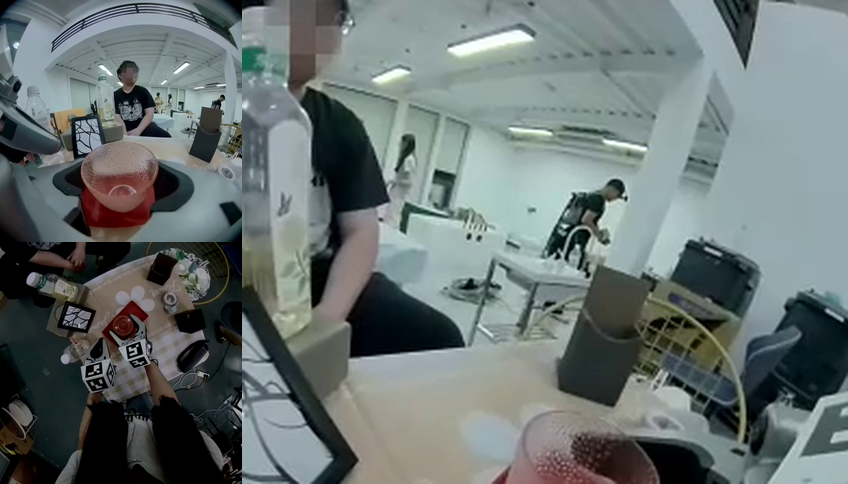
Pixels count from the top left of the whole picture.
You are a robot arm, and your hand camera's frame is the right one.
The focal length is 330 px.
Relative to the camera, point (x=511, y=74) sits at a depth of 13.5ft.
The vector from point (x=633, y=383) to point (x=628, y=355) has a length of 0.4ft.
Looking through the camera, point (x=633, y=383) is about 1.6ft away.
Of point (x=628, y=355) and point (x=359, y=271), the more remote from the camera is point (x=359, y=271).
